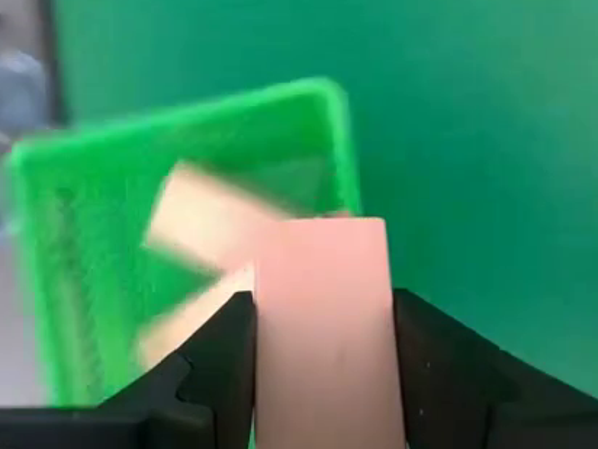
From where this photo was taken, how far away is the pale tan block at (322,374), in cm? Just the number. 9
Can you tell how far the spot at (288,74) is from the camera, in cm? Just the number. 19
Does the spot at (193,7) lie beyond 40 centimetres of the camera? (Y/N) N
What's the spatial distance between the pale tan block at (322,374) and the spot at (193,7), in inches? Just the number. 7
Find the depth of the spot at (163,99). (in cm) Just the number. 21
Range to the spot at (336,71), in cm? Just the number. 18
